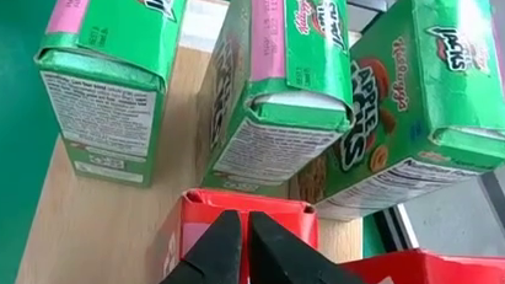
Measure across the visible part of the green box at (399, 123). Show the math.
True size ~ 8.2 cm
Edge pixels: (379, 18), (414, 196)
Apparent size = sqrt((414 - 379)**2 + (196 - 18)**2) = 181 px
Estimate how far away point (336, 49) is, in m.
0.135
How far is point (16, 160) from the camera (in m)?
0.368
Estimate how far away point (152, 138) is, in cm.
16.0
